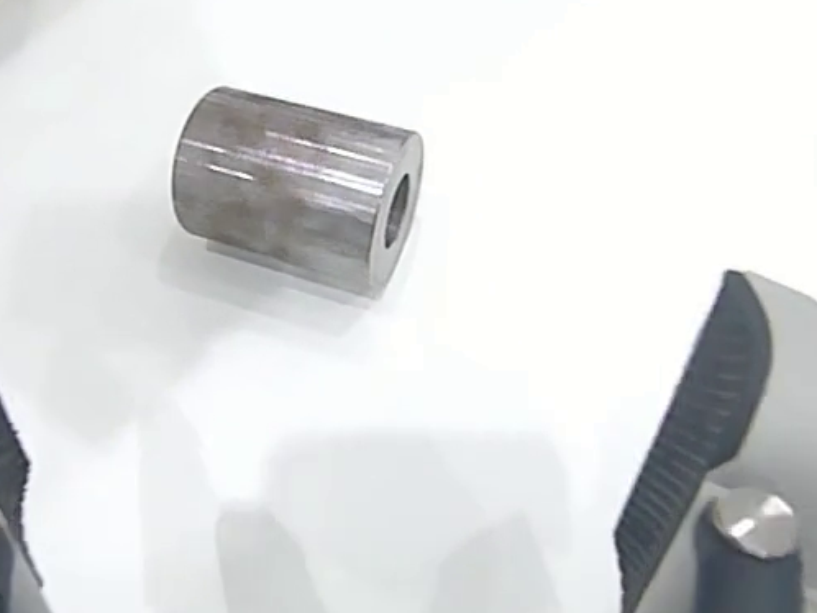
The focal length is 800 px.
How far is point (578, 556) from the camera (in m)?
0.167
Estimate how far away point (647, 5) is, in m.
0.221
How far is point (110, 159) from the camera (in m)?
0.224
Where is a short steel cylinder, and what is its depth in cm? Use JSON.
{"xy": [302, 190], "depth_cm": 17.2}
